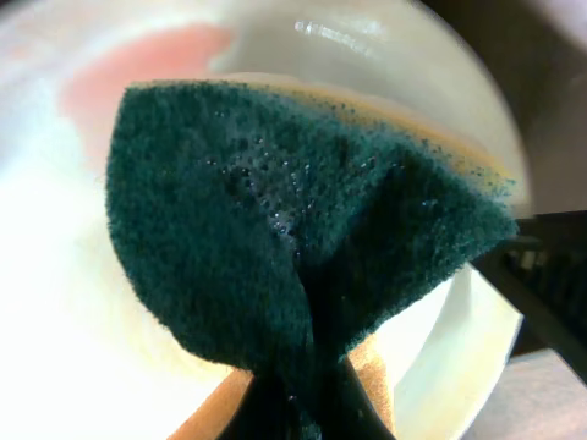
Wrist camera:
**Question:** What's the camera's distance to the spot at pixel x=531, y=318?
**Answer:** 0.127 m.

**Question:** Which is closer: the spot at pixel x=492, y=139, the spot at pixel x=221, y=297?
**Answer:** The spot at pixel x=221, y=297.

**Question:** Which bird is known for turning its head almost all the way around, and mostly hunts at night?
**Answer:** An owl

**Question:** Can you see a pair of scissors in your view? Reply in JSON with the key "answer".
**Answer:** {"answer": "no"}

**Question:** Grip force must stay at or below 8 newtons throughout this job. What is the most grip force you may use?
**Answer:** 8 newtons

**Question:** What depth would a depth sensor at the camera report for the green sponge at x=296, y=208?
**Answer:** 0.075 m.

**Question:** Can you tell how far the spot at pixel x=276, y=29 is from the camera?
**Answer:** 0.111 m.

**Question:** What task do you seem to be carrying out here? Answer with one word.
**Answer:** Cleaning

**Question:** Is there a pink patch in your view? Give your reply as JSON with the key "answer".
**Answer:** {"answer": "yes"}

